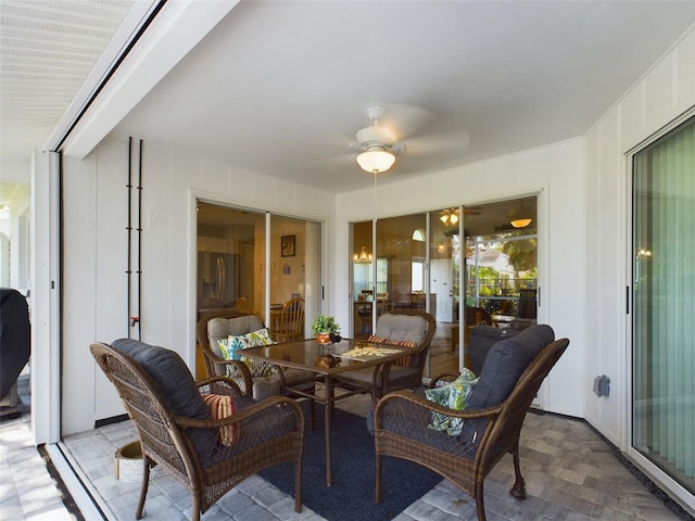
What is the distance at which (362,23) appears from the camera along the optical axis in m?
1.90

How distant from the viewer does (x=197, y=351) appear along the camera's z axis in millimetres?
4000

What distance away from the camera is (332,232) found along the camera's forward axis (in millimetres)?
5617

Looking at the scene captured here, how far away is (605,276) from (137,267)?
4150 mm

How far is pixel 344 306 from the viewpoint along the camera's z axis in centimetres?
550

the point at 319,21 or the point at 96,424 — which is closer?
the point at 319,21

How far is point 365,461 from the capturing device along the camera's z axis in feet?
8.51

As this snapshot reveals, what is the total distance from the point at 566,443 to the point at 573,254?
66.5 inches

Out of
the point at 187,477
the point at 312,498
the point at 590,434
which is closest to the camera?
the point at 187,477

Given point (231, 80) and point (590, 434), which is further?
point (590, 434)

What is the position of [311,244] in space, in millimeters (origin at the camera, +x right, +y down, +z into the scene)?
(-542, -235, 5465)

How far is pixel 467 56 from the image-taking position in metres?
2.20

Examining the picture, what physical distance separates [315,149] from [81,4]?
7.73ft

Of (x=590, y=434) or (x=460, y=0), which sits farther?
(x=590, y=434)

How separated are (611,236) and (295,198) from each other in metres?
3.59

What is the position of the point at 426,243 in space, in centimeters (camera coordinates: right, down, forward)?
(101, -22, 472)

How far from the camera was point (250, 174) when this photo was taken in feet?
14.7

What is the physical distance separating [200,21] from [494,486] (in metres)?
2.98

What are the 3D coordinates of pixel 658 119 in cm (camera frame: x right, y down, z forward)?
(195, -88, 230)

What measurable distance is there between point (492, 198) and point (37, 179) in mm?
4257

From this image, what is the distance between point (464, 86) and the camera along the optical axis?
8.32 ft

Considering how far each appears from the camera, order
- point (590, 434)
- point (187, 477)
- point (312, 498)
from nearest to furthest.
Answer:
point (187, 477) → point (312, 498) → point (590, 434)

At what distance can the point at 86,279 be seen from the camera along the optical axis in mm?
3188
